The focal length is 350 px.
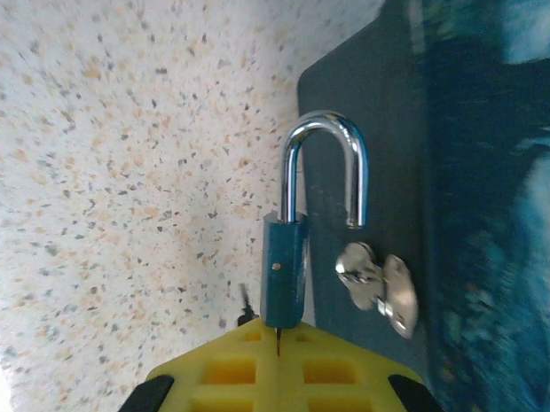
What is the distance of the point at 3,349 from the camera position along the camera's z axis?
11.8 cm

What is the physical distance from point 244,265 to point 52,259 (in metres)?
0.071

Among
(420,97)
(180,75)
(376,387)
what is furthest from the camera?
(180,75)

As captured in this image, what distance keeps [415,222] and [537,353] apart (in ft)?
0.197

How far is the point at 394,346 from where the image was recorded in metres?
0.104

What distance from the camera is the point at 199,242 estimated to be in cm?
14.1

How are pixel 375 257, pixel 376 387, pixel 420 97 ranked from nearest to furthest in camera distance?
1. pixel 376 387
2. pixel 420 97
3. pixel 375 257

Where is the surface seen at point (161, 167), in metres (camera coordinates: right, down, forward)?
(-0.044, -0.015, 0.134)

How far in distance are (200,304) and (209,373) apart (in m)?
0.075

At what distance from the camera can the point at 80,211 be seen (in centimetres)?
12.5

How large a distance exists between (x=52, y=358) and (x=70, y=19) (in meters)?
0.121

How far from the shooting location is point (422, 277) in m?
0.090

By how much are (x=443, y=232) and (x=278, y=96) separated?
3.63 inches

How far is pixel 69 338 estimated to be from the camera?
0.125m

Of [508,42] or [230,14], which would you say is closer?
[508,42]

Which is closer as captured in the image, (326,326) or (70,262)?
(70,262)

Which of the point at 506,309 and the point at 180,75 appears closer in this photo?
the point at 506,309

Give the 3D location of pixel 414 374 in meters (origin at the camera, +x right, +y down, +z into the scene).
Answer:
(0.026, 0.031, 0.063)

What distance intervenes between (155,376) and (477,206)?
87 millimetres

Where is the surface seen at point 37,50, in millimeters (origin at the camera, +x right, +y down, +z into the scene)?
(-82, -54, 118)

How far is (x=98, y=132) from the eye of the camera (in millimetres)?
126

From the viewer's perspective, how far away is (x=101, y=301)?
0.129 metres

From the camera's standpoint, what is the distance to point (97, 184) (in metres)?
0.127
